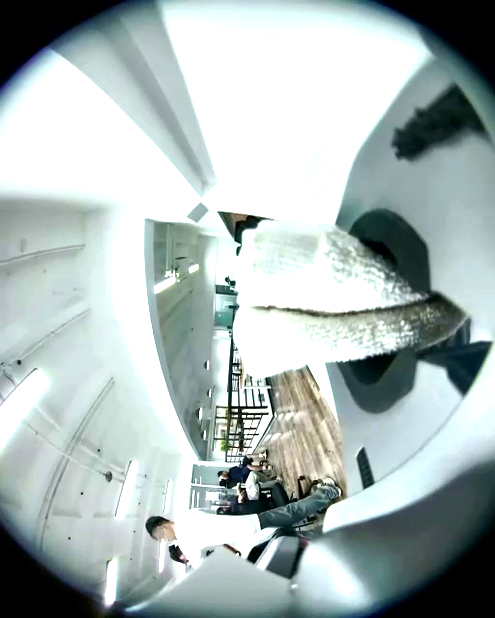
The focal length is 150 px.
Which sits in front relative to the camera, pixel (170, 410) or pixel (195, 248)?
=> pixel (170, 410)
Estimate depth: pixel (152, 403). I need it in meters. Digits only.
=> 2.40
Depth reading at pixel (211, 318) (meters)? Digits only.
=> 5.51
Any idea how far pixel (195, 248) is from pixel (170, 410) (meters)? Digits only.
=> 4.99
